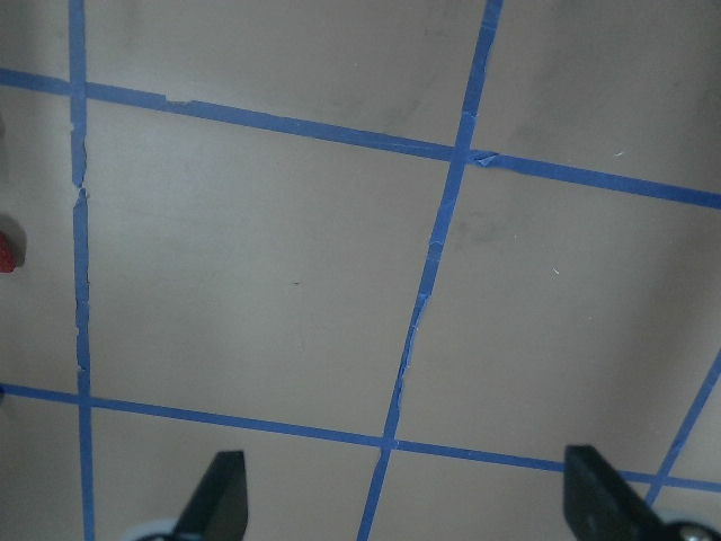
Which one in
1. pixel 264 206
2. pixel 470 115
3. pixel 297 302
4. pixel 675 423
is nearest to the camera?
pixel 470 115

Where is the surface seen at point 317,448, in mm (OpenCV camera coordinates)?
(-37, 143, 427)

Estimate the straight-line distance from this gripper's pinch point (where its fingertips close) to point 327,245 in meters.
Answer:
0.22

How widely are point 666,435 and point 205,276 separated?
0.38 metres

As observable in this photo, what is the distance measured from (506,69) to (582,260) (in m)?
0.14

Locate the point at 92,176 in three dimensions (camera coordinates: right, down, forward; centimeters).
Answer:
(-17.6, -6.3, 34.2)

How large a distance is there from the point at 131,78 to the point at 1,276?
17.4cm

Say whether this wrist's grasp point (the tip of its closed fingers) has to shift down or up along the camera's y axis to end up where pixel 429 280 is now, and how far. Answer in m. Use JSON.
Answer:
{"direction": "up", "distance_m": 0.052}

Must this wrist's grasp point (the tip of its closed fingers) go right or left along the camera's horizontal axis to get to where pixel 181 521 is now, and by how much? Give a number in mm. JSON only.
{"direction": "left", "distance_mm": 51}

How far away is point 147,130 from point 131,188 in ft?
0.13

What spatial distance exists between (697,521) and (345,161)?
0.43 meters

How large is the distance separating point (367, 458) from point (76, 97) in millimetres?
337

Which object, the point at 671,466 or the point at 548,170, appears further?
the point at 671,466

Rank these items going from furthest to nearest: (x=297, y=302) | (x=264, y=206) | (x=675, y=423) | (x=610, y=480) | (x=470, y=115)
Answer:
(x=675, y=423) > (x=297, y=302) > (x=264, y=206) > (x=470, y=115) > (x=610, y=480)

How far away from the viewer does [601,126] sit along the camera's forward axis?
33.1 cm

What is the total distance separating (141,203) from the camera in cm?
34.9

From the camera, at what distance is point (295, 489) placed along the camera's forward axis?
44.4 cm

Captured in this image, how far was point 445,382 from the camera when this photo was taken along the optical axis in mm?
403

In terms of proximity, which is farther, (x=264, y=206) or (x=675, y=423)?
(x=675, y=423)

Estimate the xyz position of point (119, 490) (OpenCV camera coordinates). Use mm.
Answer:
(-206, 186, 444)

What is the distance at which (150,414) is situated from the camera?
41.5cm

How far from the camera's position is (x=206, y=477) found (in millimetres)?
130

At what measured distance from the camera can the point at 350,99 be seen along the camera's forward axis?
0.32m

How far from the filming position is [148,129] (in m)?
0.33

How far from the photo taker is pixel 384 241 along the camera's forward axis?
360 mm

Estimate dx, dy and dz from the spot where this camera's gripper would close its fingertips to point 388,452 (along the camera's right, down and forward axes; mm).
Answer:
(9, 90, 269)
